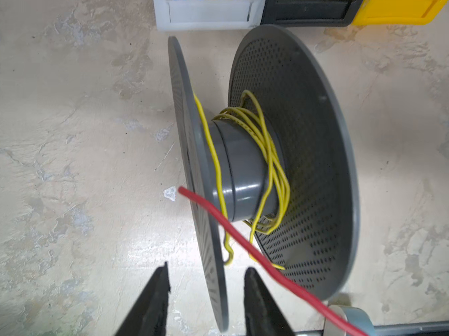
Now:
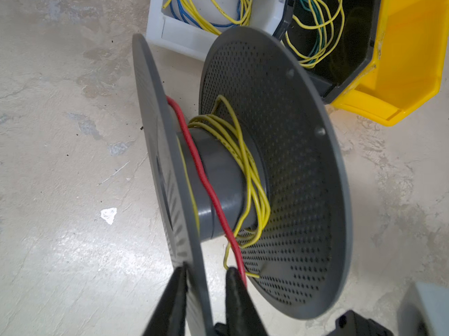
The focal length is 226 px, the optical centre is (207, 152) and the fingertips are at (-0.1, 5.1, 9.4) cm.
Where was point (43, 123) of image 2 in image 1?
[98, 132]
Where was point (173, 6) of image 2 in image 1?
out of view
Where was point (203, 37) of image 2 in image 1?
[205, 6]
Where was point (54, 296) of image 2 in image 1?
[147, 270]
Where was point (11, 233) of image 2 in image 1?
[101, 227]
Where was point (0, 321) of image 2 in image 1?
[113, 297]
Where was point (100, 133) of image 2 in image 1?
[144, 126]
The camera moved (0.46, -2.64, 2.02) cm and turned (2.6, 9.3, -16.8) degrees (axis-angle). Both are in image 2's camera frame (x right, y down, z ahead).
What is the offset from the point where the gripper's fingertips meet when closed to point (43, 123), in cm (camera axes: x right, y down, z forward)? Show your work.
Match in image 1: (98, 132)
Lens distortion: small
With the camera's turn undone = (98, 132) rotated by (-2.6, -9.3, 16.8) degrees = (60, 102)
Parallax in y = 102 - 123 = -21 px
Pixels from centre = 102 - 152 = -50 px
Depth = (focal length · move down - pixels from centre · move ahead) / parallax = (226 · (-2.64) - (-50) · 2.02) / (-21) = (-596.64 - (-101)) / (-21) = -495.64 / (-21) = 23.6 cm
Right of the camera ≈ -17.1 cm
Down from the camera ≈ -2.8 cm
Offset = (right, down, depth) - fingertips = (-17.1, -2.8, 23.6) - (-0.1, 5.1, 9.4) = (-17.0, -7.9, 14.2) cm
Between the fingers? no
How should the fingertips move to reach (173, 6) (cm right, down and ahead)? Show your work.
Match in image 1: out of view, so can't triangulate
Estimated depth ≈ 24.4 cm
Right of the camera ≈ -3.6 cm
Down from the camera ≈ -14.8 cm
Offset = (right, down, depth) - fingertips = (-3.6, -14.8, 24.4) - (-0.1, 5.1, 9.4) = (-3.5, -19.9, 15.0) cm
Between the fingers? no
